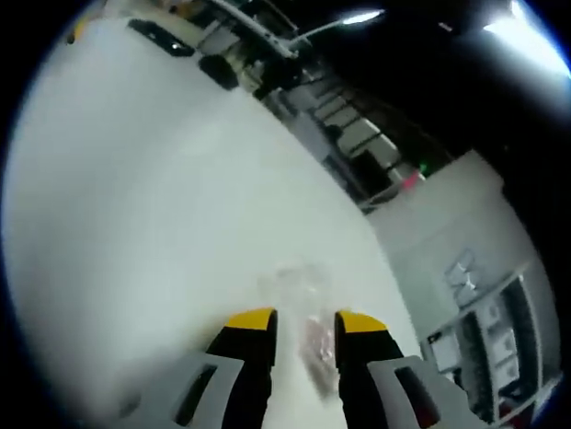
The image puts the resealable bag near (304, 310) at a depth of 15.3 cm.
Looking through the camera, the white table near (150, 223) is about 8.9 cm away.
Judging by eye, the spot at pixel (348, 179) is 212.7 cm from the camera.
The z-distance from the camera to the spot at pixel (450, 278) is 157.4 cm.
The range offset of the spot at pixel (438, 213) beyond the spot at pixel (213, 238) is 169.5 cm.
